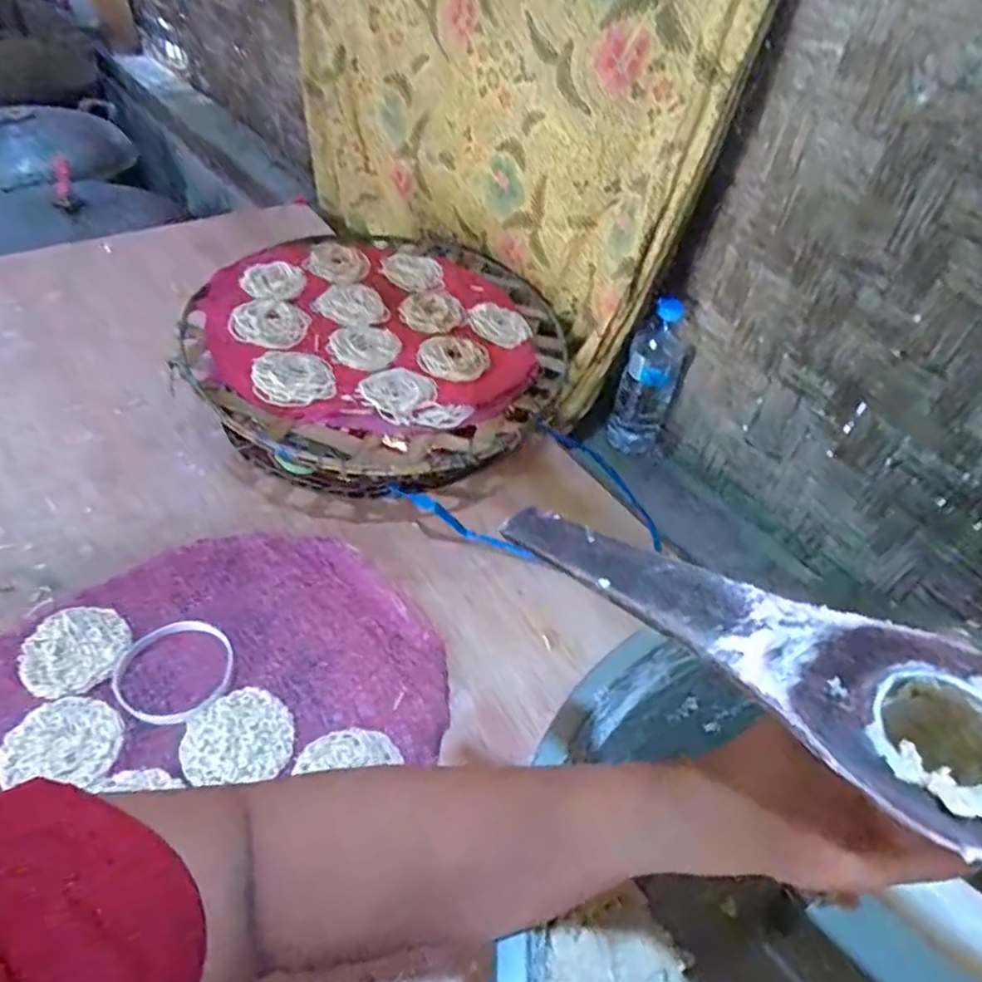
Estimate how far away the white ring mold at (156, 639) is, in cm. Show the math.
Opposite edges: (111, 675), (234, 674)
True size ≈ 10.1 cm
Size in the image = √((234 − 111)² + (675 − 674)²) = 123 px
Focal length ≈ 660 px
Depth = focal length × true size / size in the image = 660 × 10.1 / 123 = 54.2 cm
